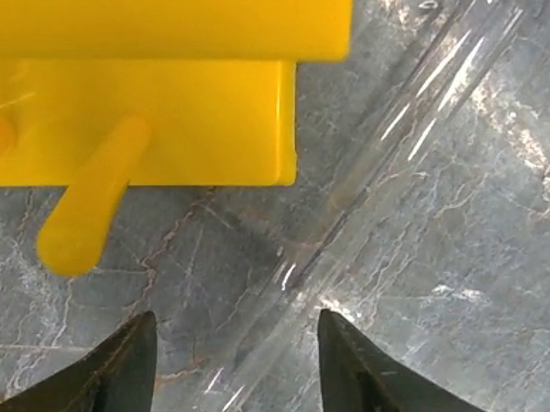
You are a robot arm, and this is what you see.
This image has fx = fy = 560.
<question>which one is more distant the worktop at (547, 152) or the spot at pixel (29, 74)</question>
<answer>worktop at (547, 152)</answer>
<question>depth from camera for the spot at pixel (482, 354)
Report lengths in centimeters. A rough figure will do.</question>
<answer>17</answer>
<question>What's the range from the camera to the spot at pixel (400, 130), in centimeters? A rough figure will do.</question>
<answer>15</answer>
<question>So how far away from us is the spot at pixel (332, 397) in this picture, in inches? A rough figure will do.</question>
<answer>5</answer>
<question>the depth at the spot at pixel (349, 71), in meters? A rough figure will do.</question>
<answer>0.14</answer>
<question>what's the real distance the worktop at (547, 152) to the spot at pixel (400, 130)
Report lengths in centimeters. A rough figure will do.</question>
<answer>4</answer>
